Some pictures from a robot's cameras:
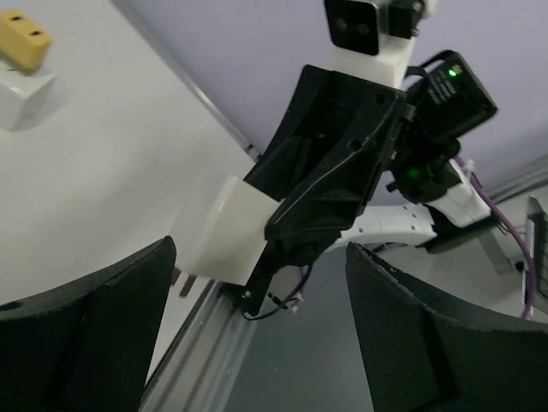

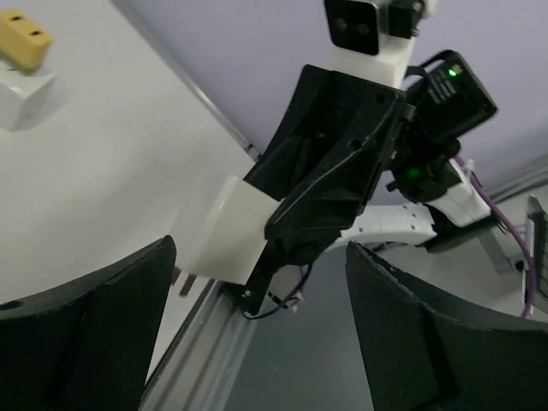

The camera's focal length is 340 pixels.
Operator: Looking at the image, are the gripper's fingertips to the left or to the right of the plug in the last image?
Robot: right
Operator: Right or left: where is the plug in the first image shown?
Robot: left
